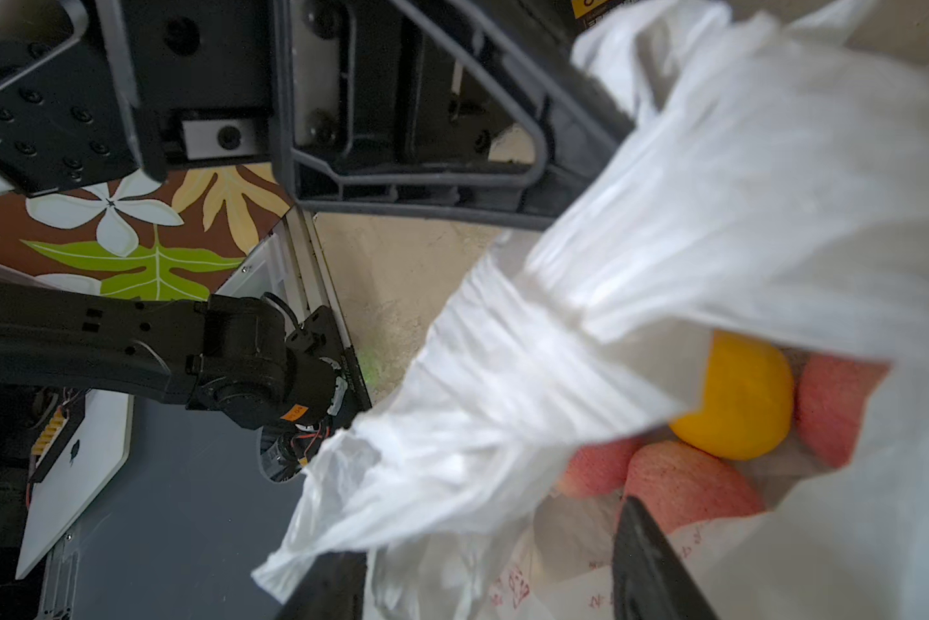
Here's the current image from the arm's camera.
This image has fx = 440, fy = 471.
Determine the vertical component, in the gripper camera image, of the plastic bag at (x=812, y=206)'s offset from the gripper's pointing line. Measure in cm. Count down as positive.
-7.5
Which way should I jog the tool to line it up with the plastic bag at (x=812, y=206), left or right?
right
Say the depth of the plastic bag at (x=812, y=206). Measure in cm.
4.5
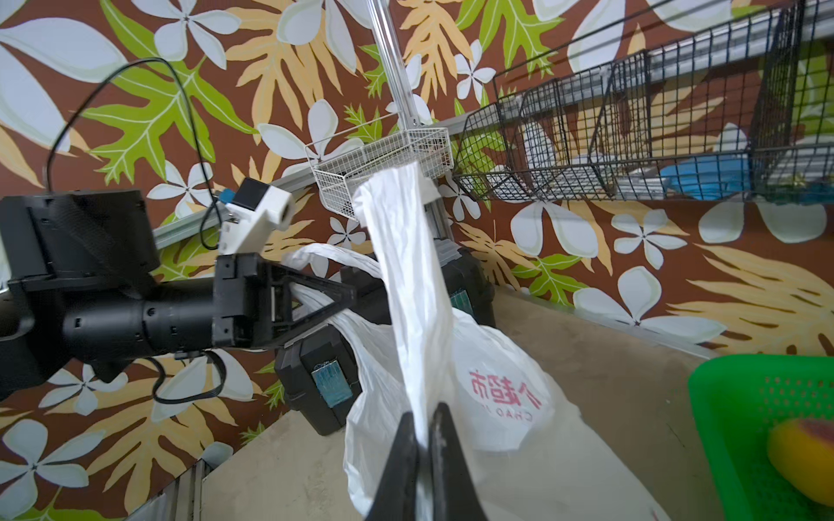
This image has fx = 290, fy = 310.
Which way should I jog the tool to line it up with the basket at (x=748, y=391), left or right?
right
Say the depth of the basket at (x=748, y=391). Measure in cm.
31.3
